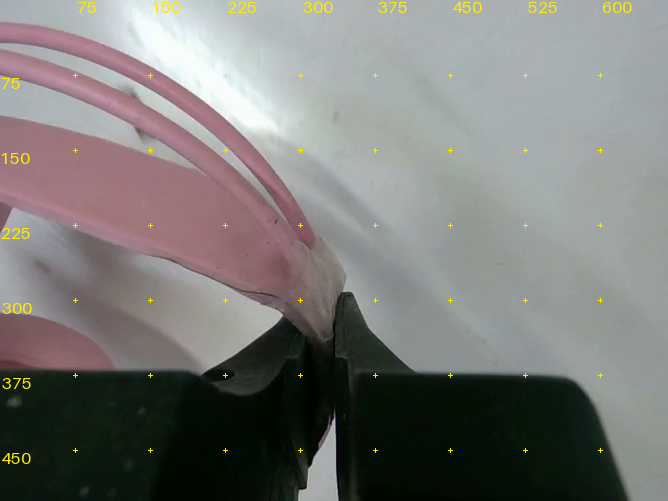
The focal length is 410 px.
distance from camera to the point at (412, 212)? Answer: The point at (412, 212) sits about 25.4 cm away.
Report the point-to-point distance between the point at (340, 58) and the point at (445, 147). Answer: 8.2 cm
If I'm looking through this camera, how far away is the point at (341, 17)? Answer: About 23.8 cm.
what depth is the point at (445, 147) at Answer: About 24.9 cm from the camera.
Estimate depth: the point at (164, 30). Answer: Around 23.8 cm.
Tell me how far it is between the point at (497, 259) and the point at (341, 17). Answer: roughly 17.4 cm
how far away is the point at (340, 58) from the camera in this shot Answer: About 24.2 cm from the camera.
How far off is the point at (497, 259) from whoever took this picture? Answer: Estimated at 25.9 cm.
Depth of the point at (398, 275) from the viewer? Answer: Its depth is about 25.9 cm.
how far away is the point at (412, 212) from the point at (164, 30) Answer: Close to 18.3 cm.
